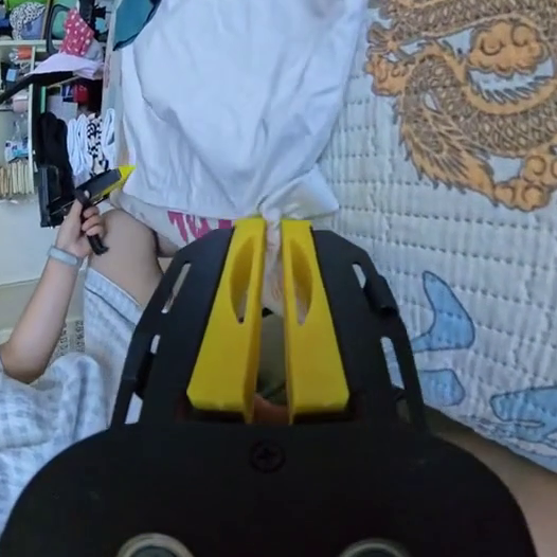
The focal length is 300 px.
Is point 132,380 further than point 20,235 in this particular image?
No

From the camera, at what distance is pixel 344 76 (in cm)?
11.5

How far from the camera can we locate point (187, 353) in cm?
7.2

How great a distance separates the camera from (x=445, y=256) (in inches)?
4.10

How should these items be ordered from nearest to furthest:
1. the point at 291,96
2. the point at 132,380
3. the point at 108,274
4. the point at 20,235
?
the point at 132,380 → the point at 291,96 → the point at 108,274 → the point at 20,235

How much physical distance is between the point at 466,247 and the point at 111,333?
459 mm

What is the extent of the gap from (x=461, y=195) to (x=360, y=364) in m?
0.072

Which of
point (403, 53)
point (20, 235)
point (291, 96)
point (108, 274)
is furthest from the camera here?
point (20, 235)

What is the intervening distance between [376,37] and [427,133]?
0.051m

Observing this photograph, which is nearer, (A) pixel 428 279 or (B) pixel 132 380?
(B) pixel 132 380

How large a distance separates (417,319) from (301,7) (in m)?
0.166

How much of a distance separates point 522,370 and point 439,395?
47 mm

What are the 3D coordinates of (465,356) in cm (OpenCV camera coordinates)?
(7.5, 3.4, 10.7)

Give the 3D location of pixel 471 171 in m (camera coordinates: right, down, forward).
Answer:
(0.069, -0.036, 0.088)

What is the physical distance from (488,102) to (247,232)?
0.101 metres

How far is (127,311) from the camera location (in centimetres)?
44.3

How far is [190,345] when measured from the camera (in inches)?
2.89

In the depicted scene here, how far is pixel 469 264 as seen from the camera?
0.318 ft

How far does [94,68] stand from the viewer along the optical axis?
0.884 meters

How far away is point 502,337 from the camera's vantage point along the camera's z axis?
0.298ft

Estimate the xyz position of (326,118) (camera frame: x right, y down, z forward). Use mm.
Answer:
(24, -76, 127)

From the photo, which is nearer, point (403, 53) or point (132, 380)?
point (132, 380)

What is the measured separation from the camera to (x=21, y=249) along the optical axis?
6.707 ft
